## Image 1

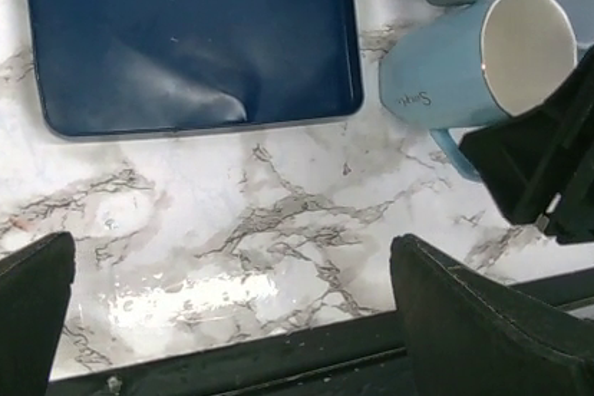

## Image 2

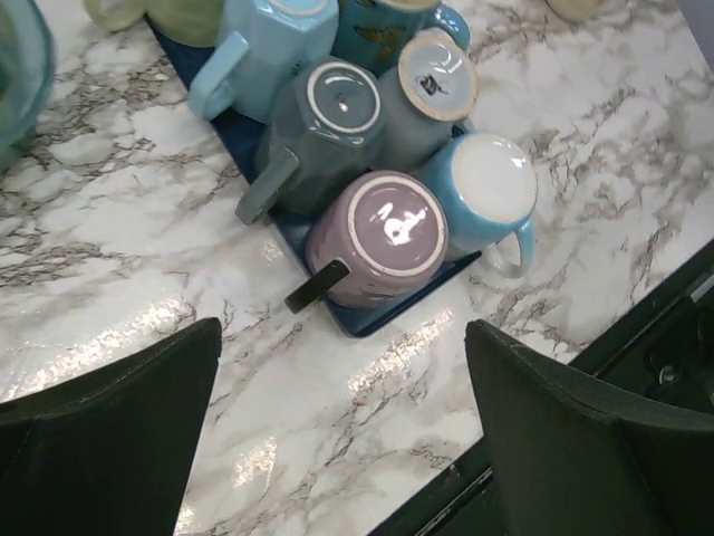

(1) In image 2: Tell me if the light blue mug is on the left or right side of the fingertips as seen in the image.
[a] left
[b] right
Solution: b
